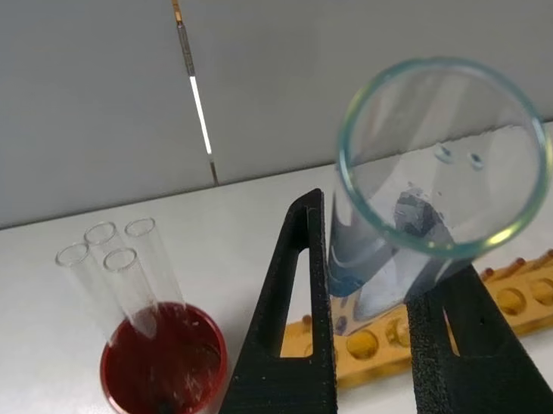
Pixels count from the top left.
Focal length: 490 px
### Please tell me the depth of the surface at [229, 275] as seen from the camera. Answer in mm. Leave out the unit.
460

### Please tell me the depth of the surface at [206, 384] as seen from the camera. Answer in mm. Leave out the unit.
363

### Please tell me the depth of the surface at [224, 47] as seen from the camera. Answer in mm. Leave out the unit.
350

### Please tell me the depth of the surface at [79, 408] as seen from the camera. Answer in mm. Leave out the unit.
408

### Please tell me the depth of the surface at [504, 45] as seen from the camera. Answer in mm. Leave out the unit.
401

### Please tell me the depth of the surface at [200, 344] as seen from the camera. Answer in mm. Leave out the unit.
370

